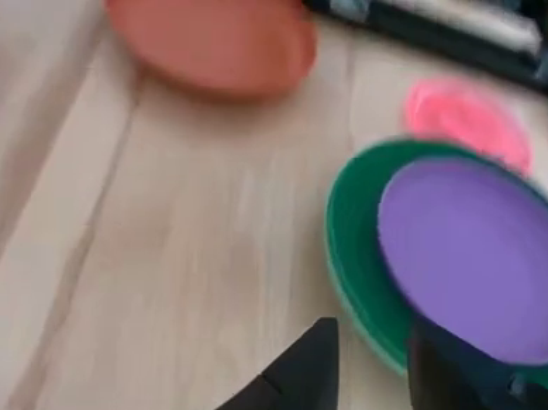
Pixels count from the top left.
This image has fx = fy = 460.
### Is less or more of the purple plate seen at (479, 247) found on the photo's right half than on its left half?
More

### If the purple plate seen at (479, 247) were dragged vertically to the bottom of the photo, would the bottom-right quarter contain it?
Yes

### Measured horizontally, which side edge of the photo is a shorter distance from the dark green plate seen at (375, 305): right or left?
Right

